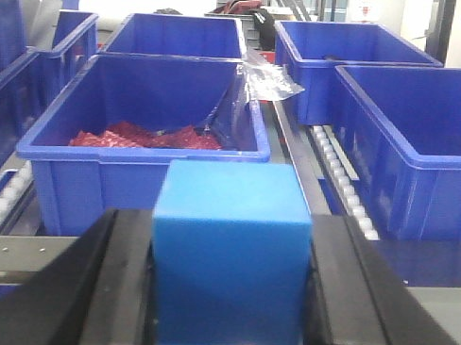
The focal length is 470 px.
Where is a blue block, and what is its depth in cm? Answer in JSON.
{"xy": [232, 265], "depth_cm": 10.0}
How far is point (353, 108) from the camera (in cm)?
96.4
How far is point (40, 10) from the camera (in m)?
1.28
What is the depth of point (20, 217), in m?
0.75
